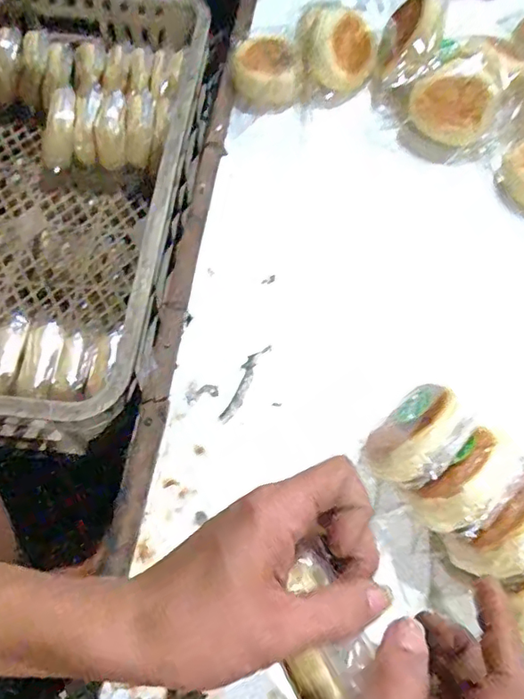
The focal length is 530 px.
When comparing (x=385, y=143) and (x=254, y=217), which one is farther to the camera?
(x=385, y=143)

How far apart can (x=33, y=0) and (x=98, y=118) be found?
18.5cm

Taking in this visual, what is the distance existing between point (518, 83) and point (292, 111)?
23.5 cm

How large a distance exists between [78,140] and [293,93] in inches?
11.23

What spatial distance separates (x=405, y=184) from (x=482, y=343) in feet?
0.64

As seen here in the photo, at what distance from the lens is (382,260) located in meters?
0.54

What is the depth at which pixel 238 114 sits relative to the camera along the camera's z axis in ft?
1.94

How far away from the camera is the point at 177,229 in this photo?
52.6 centimetres

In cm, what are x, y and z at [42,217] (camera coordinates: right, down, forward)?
(-29.5, -17.6, 71.2)

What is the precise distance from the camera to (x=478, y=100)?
0.56 meters

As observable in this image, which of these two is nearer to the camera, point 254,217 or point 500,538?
point 500,538

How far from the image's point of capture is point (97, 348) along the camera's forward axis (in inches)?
20.61

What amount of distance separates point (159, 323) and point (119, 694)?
0.28m

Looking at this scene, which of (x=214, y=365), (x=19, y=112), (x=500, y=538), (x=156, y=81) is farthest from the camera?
(x=19, y=112)

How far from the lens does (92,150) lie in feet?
2.22

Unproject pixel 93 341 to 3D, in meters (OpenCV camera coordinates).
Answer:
(-0.168, -0.008, 0.528)

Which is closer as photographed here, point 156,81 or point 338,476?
point 338,476

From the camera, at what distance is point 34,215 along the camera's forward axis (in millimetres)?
714

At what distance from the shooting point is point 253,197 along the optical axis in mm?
545

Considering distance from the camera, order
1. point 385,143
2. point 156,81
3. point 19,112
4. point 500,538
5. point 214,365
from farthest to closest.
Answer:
point 19,112 → point 156,81 → point 385,143 → point 214,365 → point 500,538

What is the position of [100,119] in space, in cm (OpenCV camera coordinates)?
(-20.3, -28.9, 66.6)

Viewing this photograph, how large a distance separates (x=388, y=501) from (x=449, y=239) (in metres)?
0.28

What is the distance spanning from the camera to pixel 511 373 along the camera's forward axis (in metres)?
0.51
